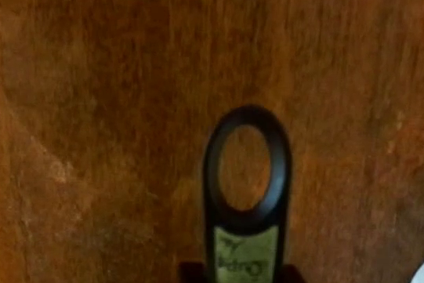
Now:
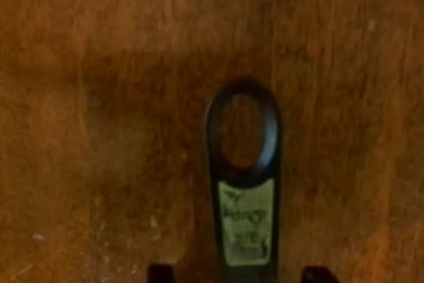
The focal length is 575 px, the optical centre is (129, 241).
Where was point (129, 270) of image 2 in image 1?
[51, 210]
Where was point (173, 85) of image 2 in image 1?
[79, 35]
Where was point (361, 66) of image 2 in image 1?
[250, 13]
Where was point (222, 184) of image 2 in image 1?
moved
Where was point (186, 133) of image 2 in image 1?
[94, 81]
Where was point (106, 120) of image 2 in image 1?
[18, 70]
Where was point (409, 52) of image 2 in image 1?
out of view
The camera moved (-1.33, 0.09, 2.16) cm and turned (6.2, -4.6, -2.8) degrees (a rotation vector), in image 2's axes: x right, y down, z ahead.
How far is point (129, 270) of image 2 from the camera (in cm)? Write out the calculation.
Same point in image 1: (51, 210)
Lens distortion: small
Corrected for the turn = (51, 210) rotated by (-6.2, 4.6, 2.8) degrees = (98, 270)
Disparity in x = 98 - 129 = -31 px
Pixels from centre = 98 - 129 = -31 px
Depth = (focal length * move right - pixels from centre * move ahead) / disparity = (575 * (-1.33) - (-31) * 2.16) / (-31) = (-764.75 - (-66.96)) / (-31) = -697.79 / (-31) = 22.5 cm
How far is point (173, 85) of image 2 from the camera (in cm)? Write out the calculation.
Same point in image 1: (79, 35)
Lens distortion: small
Corrected for the turn = (79, 35) rotated by (-6.2, 4.6, 2.8) degrees = (134, 102)
Disparity in x = 134 - 173 = -39 px
Pixels from centre = 134 - 129 = 5 px
Depth = (focal length * move right - pixels from centre * move ahead) / disparity = (575 * (-1.33) - 5 * 2.16) / (-39) = (-764.75 - 10.8) / (-39) = -775.55 / (-39) = 19.9 cm
